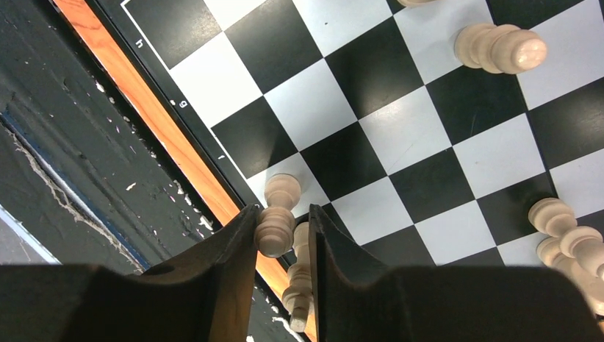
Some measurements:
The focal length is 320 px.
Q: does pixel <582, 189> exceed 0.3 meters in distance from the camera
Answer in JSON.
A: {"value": false}
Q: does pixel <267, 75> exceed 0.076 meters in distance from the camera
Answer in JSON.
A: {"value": true}
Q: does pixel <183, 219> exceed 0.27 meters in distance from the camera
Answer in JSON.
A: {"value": false}
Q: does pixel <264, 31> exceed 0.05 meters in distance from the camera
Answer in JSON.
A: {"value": true}
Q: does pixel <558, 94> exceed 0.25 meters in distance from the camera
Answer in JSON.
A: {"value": false}
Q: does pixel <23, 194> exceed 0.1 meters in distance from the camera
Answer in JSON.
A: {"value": true}
